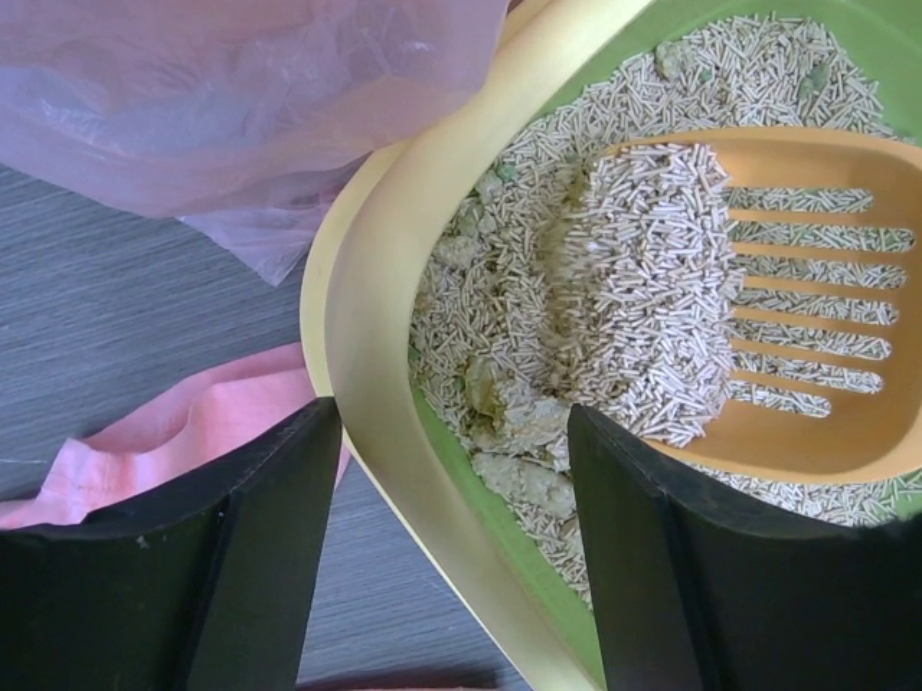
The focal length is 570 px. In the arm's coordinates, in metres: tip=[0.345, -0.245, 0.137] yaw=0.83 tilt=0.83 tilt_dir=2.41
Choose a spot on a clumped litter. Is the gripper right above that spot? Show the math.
Clumped litter: pixel (491, 323)
Spot straight below the gripper: (457, 376)
Offset right in the picture ≈ 0.014 m
Offset up in the picture ≈ 0.023 m
Picture right, in the arm's axes = (cos(yaw), sin(yaw)) = (cos(0.83), sin(0.83)) = (0.675, 0.738)
Picture up, in the arm's axes = (-sin(yaw), cos(yaw)) = (-0.738, 0.675)
Move = offset right * picture right + offset up * picture up = 0.014 * (0.675, 0.738) + 0.023 * (-0.738, 0.675) = (-0.008, 0.026) m
Goal = tip + move = (0.345, -0.245) + (-0.008, 0.026) = (0.337, -0.219) m
Length of the move = sqrt((-0.008)^2 + 0.026^2) = 0.027 m
Lined up (within 0.02 m)? 0.027 >= 0.02, so no
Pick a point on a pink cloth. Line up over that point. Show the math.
Pink cloth: pixel (219, 409)
Spot straight below the gripper: (457, 376)
Offset right in the picture ≈ -0.103 m
Offset up in the picture ≈ -0.017 m
Picture right, in the arm's axes = (cos(yaw), sin(yaw)) = (cos(0.83), sin(0.83)) = (0.675, 0.738)
Picture up, in the arm's axes = (-sin(yaw), cos(yaw)) = (-0.738, 0.675)
Move = offset right * picture right + offset up * picture up = -0.103 * (0.675, 0.738) + (-0.017) * (-0.738, 0.675) = (-0.057, -0.087) m
Goal = tip + move = (0.345, -0.245) + (-0.057, -0.087) = (0.288, -0.332) m
Length of the move = sqrt((-0.057)^2 + (-0.087)^2) = 0.104 m
Lined up to begin with (within 0.02 m)? 0.104 >= 0.02, so no
